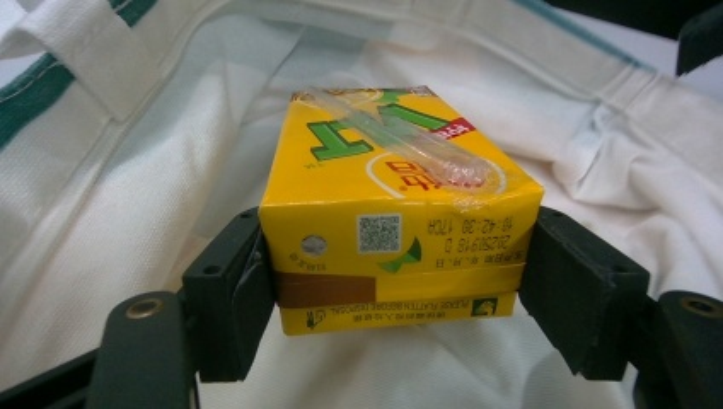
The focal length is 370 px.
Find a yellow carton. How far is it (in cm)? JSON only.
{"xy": [398, 249], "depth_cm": 8.3}
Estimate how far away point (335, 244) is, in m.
0.082
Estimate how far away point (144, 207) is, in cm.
11.8
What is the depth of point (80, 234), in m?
0.105
